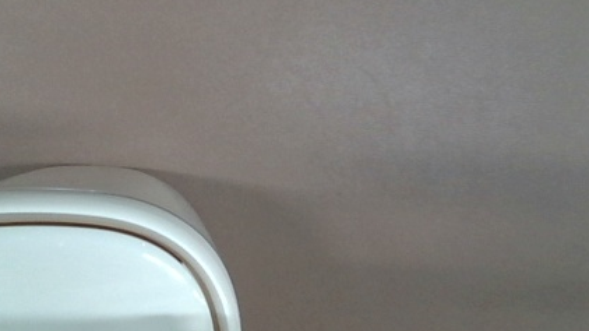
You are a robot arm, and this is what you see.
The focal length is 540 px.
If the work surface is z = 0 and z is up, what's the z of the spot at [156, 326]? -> 5.3 inches
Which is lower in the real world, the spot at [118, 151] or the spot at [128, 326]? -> The spot at [118, 151]
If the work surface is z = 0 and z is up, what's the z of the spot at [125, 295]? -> 5.3 inches
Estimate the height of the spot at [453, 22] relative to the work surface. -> 0.0 inches
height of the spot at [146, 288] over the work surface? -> 5.2 inches
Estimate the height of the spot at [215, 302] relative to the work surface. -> 5.2 inches
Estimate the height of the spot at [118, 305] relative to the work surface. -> 5.3 inches
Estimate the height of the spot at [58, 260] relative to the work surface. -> 5.2 inches
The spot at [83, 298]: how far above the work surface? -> 5.3 inches
